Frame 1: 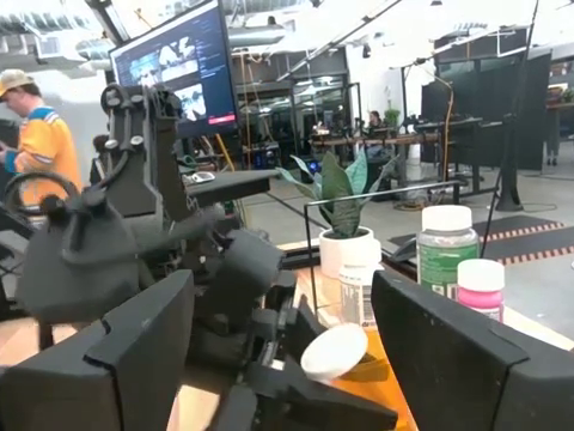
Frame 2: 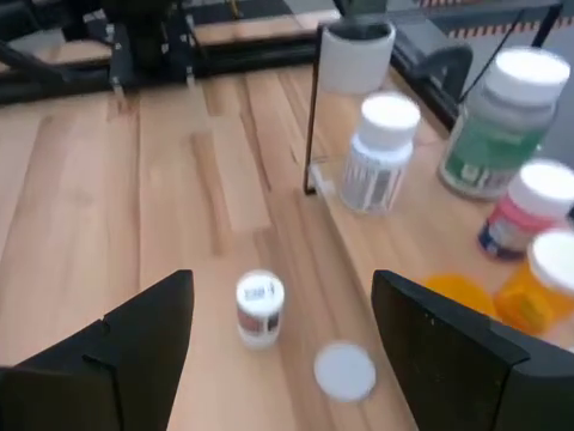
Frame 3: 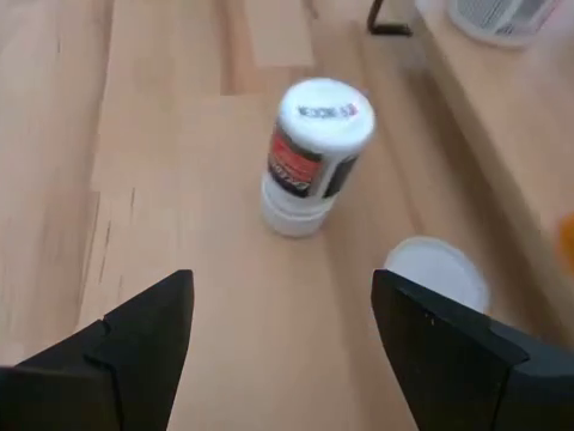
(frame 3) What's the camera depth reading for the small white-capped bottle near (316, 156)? 0.13 m
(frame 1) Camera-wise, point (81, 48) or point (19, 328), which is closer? point (19, 328)
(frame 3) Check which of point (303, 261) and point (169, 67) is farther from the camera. point (169, 67)
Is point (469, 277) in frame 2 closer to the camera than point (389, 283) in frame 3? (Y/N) N
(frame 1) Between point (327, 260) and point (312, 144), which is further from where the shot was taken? point (312, 144)
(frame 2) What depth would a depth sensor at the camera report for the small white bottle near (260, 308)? 0.26 m
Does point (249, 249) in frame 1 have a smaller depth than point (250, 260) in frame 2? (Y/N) Y
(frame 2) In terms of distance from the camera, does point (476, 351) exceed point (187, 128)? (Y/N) N
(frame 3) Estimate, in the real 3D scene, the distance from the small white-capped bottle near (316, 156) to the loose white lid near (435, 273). 0.09 m
